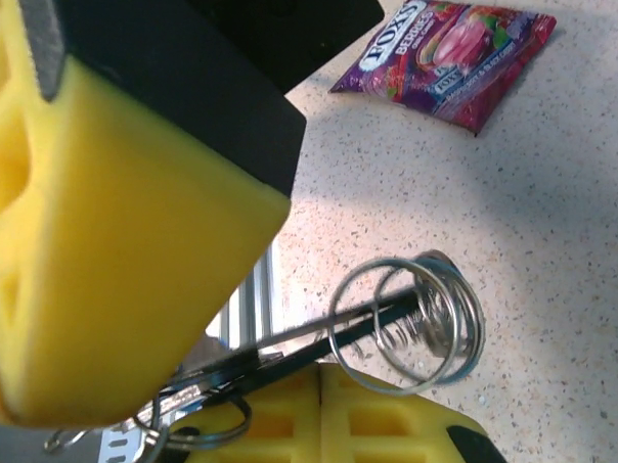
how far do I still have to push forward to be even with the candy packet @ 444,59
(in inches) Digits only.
12.2

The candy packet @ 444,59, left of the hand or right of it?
right

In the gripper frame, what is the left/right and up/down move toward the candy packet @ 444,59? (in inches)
4.3 to the right, 2.2 up

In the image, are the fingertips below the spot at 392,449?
no

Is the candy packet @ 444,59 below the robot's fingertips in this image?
no

